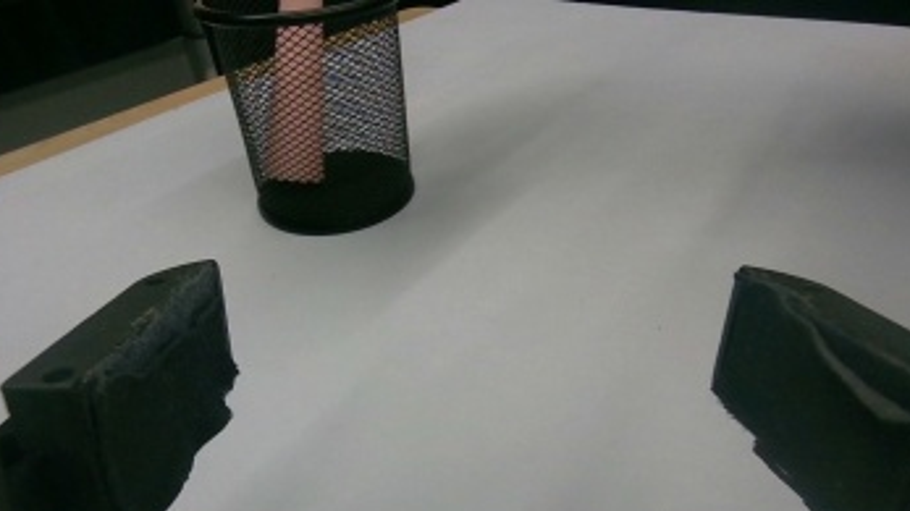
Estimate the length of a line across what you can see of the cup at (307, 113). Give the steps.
Actual size ≈ 7.4 cm
Edges: (239, 119), (403, 105)
Apparent size = √((403 − 239)² + (119 − 105)²) = 165 px
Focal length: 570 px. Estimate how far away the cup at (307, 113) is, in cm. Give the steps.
Depth = focal length × actual size / apparent size = 570 × 7.4 / 165 = 25.6 cm
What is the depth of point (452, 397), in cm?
19.4
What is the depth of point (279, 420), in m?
0.191
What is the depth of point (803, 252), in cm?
24.5
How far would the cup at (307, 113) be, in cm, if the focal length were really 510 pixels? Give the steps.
Depth = focal length × actual size / apparent size = 510 × 7.4 / 165 = 22.9 cm
